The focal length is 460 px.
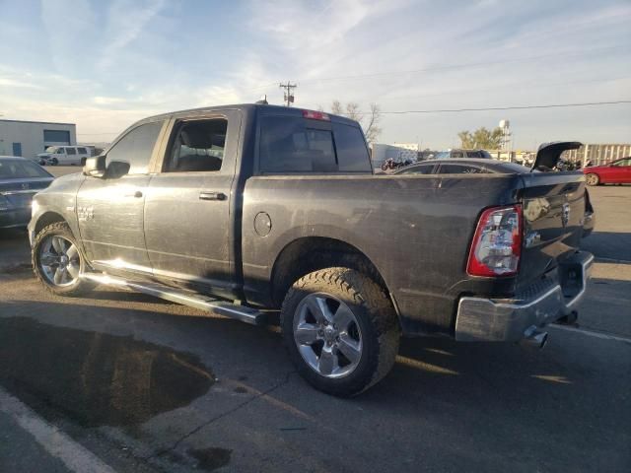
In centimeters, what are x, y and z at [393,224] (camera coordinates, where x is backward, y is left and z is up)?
(-272, -46, 7)

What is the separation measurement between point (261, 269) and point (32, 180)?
23.4 ft

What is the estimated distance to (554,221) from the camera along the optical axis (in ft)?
9.52

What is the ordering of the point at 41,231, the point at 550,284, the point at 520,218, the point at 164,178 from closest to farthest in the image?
the point at 520,218, the point at 550,284, the point at 164,178, the point at 41,231

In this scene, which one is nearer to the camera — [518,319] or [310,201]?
[518,319]

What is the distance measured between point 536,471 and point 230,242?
244cm

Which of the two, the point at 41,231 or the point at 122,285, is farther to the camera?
the point at 41,231

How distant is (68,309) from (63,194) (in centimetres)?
126

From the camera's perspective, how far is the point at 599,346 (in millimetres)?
3998

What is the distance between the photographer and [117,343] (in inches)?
155

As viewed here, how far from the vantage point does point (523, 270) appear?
2566 mm

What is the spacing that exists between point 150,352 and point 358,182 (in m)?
2.24

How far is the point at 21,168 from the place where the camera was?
8.91 m

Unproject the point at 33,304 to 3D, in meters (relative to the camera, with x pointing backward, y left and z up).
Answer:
(-4.98, 3.04, -0.74)

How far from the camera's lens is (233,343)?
404 cm

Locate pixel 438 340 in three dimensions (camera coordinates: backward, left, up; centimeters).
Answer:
(-416, -110, -94)

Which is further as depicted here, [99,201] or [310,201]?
[99,201]

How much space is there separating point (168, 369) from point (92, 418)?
0.73 meters

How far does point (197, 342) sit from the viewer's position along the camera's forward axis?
159 inches

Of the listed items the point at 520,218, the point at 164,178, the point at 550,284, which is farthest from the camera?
the point at 164,178

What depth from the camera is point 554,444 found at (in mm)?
2611

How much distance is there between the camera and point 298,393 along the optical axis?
125 inches

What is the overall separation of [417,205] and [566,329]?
2.71m
